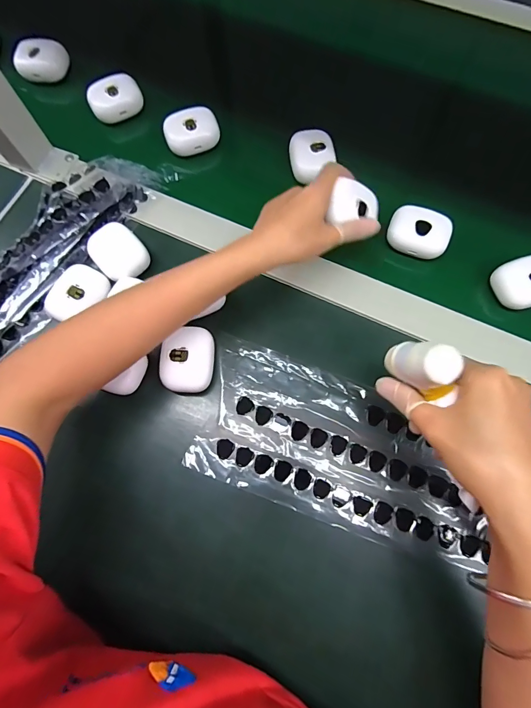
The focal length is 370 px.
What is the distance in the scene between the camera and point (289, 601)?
0.984 ft

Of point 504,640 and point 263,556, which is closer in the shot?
point 504,640

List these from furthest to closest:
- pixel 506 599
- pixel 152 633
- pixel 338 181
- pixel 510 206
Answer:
pixel 510 206 → pixel 338 181 → pixel 152 633 → pixel 506 599

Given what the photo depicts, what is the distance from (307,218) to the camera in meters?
0.30

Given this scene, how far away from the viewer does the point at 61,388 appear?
0.807 feet

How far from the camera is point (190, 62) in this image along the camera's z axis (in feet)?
2.20

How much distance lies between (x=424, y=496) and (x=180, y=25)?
2.639 feet

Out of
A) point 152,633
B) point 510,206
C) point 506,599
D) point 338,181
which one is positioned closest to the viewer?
point 506,599

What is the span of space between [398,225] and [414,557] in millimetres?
302

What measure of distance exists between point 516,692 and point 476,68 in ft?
2.47

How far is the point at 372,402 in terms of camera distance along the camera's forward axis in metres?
0.34

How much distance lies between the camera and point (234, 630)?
29.1cm

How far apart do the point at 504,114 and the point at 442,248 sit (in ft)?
1.32

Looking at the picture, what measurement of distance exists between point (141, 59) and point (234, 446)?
68.6 cm

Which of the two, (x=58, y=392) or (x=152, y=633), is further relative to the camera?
(x=152, y=633)

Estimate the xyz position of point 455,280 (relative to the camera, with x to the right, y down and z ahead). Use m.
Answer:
(0.206, -0.079, 0.400)

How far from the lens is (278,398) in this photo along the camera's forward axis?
1.109 feet

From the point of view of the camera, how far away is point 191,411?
0.34 metres

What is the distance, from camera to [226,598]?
29.8 cm

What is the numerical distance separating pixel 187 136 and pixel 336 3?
395mm

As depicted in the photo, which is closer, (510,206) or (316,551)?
(316,551)

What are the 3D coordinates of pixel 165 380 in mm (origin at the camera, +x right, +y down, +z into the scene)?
(-87, 24, 322)

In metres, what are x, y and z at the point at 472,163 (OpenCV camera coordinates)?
(0.357, -0.328, 0.637)
